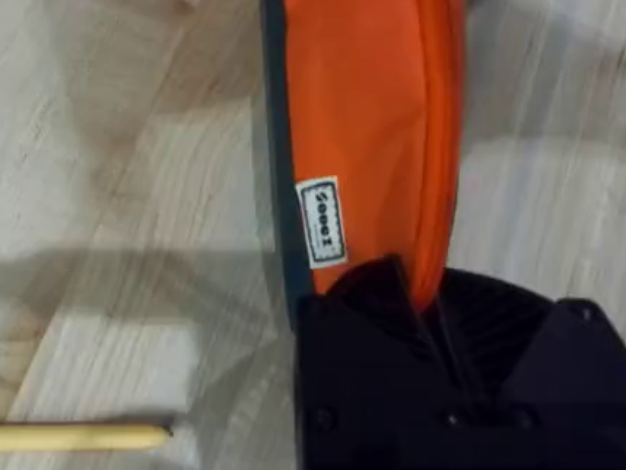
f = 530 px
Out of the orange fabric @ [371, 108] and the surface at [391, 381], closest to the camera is the surface at [391, 381].
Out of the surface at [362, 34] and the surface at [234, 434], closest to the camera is the surface at [362, 34].
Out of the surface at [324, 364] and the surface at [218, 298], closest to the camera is the surface at [324, 364].
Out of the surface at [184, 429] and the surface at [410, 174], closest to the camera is the surface at [410, 174].
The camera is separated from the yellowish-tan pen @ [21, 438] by 21.3 cm.
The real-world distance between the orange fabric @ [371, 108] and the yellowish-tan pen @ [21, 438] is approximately 19.5 cm.
